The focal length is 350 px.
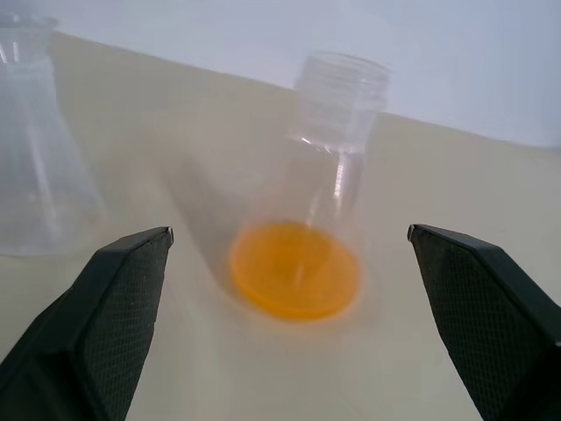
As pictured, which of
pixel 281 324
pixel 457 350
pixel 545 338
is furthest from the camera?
pixel 281 324

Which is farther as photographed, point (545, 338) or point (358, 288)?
point (358, 288)

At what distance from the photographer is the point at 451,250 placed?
7.9cm

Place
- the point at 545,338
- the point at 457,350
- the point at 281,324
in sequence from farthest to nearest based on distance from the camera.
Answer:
the point at 281,324 → the point at 457,350 → the point at 545,338

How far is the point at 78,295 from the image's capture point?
0.201 ft

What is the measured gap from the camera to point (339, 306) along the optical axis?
209 millimetres

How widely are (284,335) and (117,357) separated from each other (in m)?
0.138

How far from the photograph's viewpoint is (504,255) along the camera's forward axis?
0.070 meters

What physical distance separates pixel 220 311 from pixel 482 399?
15.0cm

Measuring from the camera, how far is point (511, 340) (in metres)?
0.061

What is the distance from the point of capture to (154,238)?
0.293 feet

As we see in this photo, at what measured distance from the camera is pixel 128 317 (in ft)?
0.230

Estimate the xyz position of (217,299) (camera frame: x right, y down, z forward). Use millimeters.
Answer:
(-34, 52, 203)

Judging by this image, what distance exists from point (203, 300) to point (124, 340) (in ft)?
0.445

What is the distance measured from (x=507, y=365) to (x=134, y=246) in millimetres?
78

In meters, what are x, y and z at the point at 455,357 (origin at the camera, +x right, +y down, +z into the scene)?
(0.040, 0.033, 0.077)

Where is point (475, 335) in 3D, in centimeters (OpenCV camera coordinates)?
(4.1, 2.6, 7.0)

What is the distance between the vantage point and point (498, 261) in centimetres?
6.9

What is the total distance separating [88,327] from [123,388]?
2.0cm

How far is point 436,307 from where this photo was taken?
0.086 meters

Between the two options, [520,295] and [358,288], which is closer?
[520,295]

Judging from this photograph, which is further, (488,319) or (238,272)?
(238,272)
